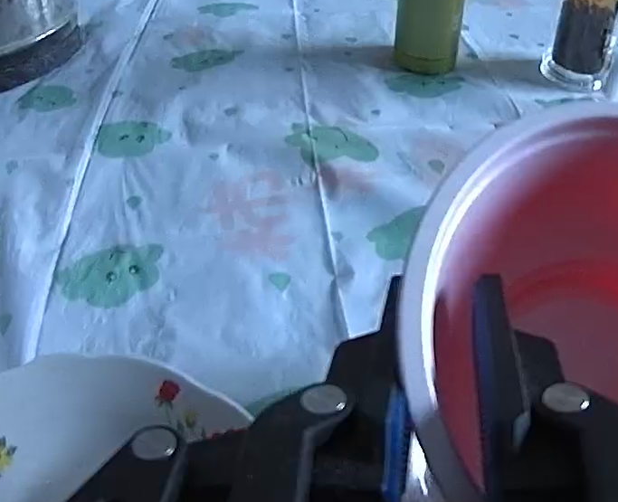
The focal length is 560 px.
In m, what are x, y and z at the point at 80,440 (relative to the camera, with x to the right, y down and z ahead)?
(-0.105, 0.086, 0.223)

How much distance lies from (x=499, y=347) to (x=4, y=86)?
52.5cm

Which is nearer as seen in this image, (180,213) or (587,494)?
(587,494)

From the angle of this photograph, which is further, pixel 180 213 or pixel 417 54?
pixel 417 54

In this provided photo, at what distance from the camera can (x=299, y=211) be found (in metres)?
0.340

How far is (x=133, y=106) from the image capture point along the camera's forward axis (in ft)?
1.413

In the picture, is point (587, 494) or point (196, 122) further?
point (196, 122)

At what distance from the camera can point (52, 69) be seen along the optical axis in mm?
486

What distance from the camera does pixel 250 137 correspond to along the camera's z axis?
39.3 cm

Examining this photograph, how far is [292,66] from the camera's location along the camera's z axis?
0.467m

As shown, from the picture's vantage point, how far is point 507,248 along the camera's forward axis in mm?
134

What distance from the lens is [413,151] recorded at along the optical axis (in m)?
0.376

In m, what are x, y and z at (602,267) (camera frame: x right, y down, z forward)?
(0.081, 0.007, 0.139)

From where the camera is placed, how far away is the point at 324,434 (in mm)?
81

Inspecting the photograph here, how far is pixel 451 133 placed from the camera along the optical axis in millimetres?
392

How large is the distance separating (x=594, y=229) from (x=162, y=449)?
4.68 inches

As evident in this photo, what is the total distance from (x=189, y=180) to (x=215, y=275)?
8.7 cm

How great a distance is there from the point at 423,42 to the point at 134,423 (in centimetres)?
37.6

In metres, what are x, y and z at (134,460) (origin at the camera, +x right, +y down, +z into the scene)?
(-0.027, 0.031, 0.076)

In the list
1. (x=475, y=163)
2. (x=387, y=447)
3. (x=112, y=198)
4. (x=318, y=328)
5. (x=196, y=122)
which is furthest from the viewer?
(x=196, y=122)

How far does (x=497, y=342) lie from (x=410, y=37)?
0.407 metres

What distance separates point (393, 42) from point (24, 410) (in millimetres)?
446

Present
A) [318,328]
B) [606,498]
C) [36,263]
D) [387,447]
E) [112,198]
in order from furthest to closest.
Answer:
1. [112,198]
2. [36,263]
3. [318,328]
4. [387,447]
5. [606,498]
